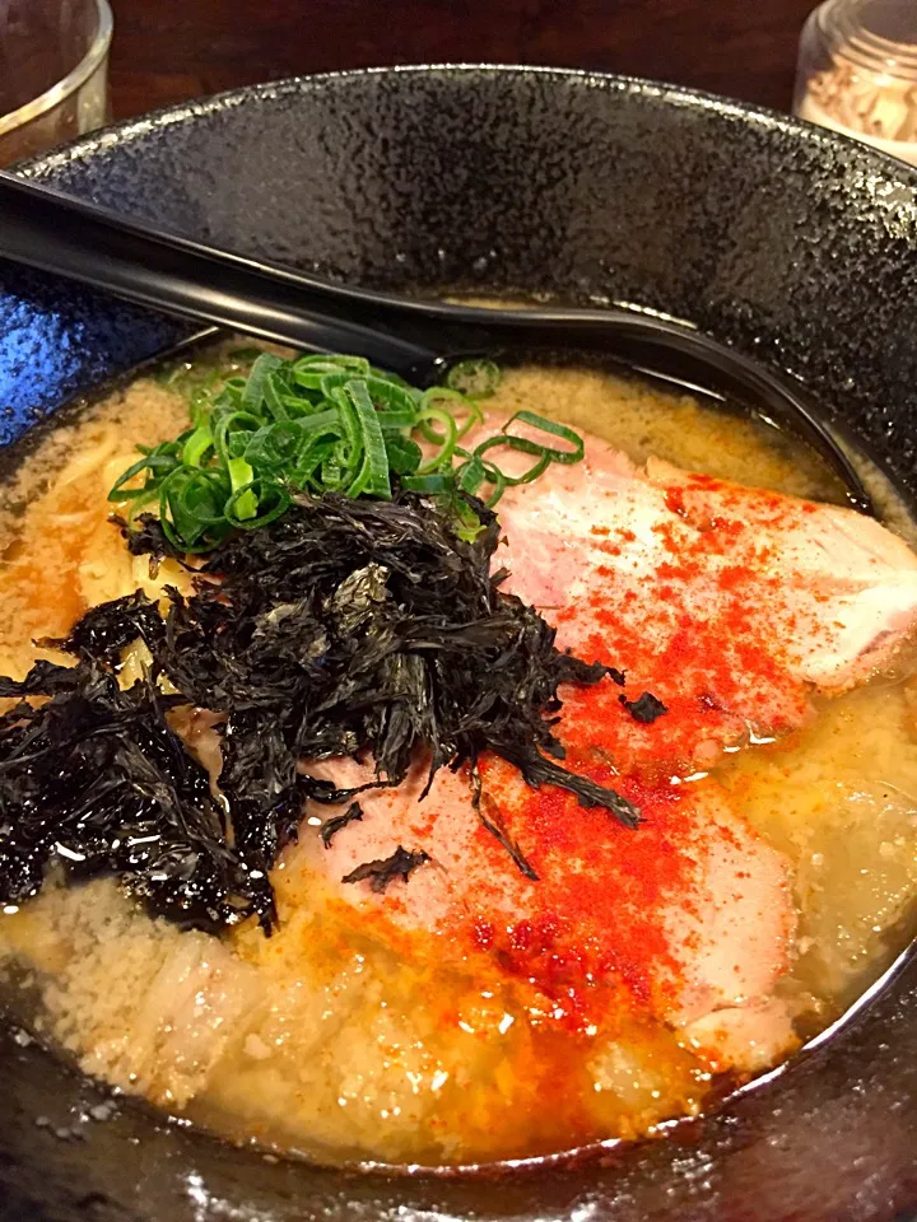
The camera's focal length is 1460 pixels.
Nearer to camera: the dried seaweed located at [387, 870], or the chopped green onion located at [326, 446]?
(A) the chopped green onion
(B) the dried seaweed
B
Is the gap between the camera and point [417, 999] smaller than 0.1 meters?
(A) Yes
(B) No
B
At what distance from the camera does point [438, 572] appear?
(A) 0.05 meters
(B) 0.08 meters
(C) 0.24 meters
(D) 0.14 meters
C
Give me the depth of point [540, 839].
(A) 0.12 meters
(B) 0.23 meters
B
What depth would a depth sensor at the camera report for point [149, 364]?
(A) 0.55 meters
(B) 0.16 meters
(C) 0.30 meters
C
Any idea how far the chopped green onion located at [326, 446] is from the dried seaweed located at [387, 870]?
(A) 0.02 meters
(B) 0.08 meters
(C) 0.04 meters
B
